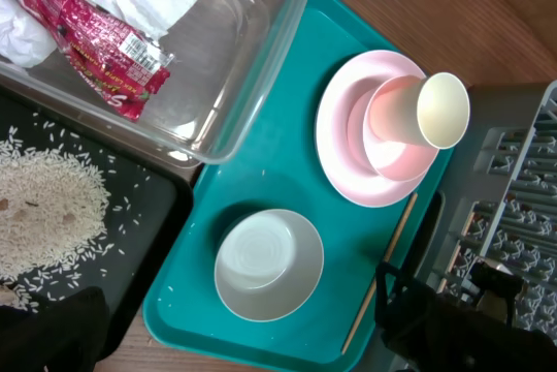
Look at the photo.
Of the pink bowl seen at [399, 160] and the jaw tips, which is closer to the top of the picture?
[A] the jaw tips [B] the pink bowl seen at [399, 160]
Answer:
B
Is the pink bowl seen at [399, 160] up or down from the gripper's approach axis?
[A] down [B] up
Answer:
A
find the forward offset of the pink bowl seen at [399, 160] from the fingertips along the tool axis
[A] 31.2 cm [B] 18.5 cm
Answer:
A
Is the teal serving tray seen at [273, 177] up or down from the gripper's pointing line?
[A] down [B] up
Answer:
A
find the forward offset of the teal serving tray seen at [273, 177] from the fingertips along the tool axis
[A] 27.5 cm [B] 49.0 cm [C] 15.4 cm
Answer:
A
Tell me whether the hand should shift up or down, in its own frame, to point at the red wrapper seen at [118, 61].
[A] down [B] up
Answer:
B
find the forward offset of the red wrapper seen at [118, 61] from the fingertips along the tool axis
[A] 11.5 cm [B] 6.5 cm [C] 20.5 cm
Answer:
C
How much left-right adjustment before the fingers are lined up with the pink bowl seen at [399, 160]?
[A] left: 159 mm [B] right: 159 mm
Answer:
B
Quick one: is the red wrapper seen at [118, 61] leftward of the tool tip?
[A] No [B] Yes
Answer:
B
